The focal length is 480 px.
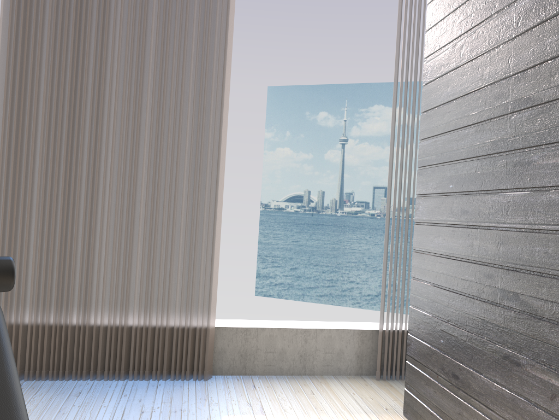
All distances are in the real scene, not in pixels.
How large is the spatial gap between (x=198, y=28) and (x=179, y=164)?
27.9 inches

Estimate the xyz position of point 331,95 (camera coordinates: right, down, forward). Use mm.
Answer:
(3459, -7668, 32459)

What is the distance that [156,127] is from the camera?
97.3 inches

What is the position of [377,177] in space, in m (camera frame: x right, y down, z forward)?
(6.33, -2.10, 31.28)

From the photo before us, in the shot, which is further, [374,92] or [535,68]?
[374,92]

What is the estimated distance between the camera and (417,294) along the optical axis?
2157 mm

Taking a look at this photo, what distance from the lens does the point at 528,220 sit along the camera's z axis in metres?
1.48

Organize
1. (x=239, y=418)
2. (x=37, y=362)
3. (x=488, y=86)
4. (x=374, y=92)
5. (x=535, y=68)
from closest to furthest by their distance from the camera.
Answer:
(x=535, y=68)
(x=488, y=86)
(x=239, y=418)
(x=37, y=362)
(x=374, y=92)

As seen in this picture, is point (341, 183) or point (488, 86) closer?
point (488, 86)

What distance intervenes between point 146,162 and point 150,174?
0.06m

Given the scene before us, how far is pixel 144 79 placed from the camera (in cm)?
248

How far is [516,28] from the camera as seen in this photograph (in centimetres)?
159

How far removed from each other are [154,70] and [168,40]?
0.56 ft

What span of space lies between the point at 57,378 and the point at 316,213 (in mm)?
30388

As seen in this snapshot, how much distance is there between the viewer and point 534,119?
58.4 inches

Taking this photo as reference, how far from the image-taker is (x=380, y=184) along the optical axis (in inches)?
1228

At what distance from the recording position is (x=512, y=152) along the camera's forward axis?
1.58 metres

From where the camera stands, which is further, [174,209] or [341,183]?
[341,183]

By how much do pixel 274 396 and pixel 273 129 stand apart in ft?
105

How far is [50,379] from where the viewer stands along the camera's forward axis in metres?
2.38

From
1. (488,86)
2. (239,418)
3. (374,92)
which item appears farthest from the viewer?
(374,92)

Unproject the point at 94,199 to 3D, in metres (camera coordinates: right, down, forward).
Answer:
(-0.92, -0.05, 2.42)

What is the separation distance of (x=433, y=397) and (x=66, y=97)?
219cm
